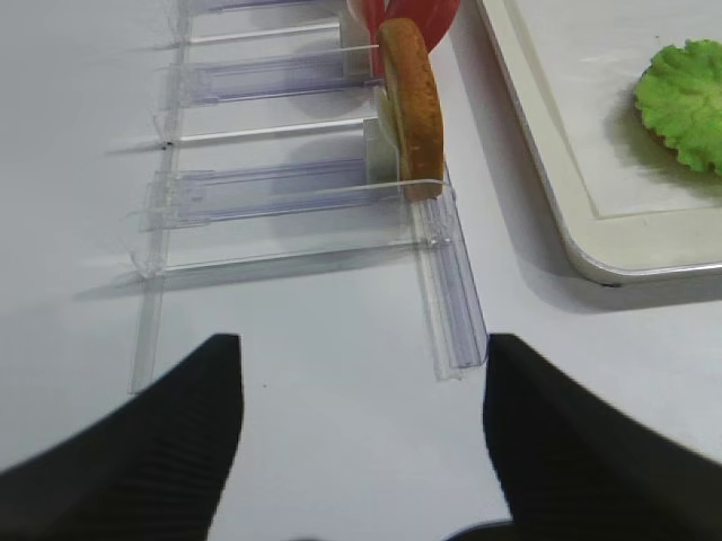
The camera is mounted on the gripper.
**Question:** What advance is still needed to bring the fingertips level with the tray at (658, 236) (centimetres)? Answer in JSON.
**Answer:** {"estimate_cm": 20}

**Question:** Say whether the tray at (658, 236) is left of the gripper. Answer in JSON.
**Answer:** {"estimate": false}

